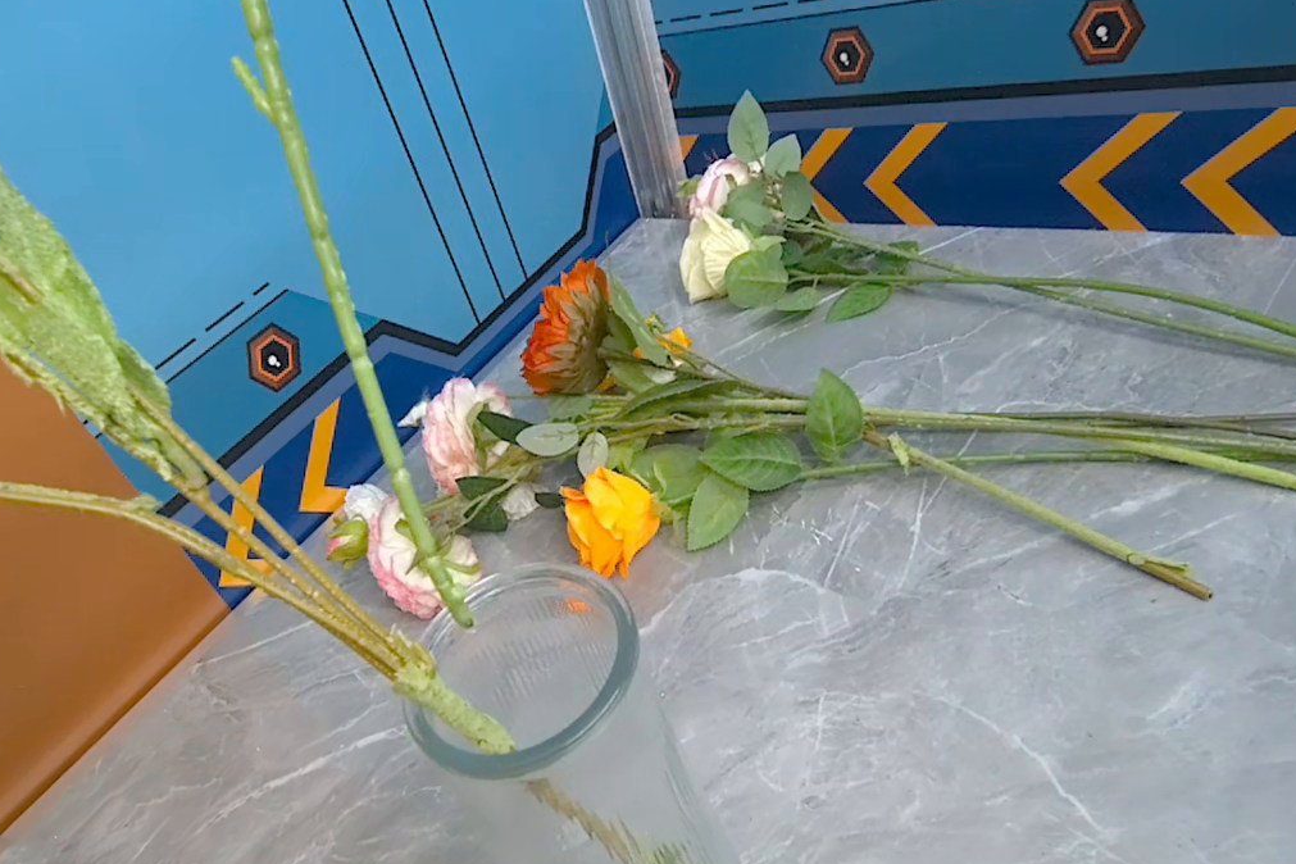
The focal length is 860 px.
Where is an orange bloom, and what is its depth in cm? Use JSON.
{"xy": [610, 515], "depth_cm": 51.5}
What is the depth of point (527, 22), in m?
0.769
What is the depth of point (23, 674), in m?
0.569
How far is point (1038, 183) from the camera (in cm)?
70.3
